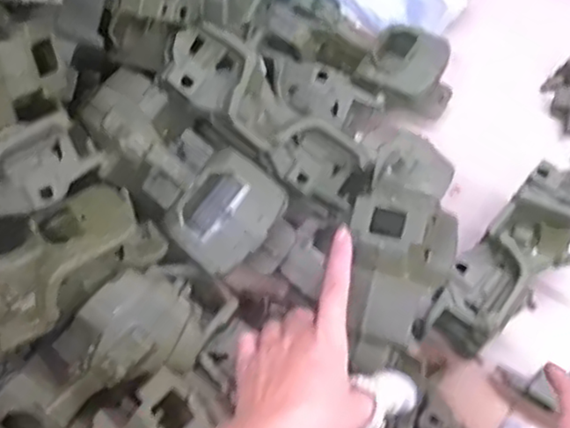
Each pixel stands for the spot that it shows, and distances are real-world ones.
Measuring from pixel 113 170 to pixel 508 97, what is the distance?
0.39m

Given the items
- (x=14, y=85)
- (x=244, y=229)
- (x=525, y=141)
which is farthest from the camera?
(x=525, y=141)

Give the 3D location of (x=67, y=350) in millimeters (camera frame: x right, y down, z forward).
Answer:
(-154, 97, 479)

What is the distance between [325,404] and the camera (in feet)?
1.24

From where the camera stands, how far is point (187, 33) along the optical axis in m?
0.49

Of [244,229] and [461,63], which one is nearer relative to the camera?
[244,229]

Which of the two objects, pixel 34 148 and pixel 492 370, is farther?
pixel 492 370

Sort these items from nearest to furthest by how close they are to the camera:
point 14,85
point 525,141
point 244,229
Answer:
point 14,85
point 244,229
point 525,141

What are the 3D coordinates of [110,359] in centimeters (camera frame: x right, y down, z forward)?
(-11.1, 9.2, 43.2)

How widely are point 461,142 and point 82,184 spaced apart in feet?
1.16

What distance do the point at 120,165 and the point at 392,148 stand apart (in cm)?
22.2

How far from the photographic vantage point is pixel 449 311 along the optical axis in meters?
0.51

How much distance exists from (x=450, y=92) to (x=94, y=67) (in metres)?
0.33

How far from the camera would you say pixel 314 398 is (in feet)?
1.23

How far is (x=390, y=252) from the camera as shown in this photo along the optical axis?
46.3 cm

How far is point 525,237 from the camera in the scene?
21.56 inches

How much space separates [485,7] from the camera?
0.73m

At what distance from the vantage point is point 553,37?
28.15 inches

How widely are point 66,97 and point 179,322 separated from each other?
203 mm

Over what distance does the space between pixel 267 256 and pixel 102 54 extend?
0.724 feet

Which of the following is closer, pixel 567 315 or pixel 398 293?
pixel 398 293

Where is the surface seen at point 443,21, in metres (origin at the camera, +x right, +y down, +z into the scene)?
(0.154, -0.187, 0.681)

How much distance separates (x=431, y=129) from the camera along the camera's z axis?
652mm
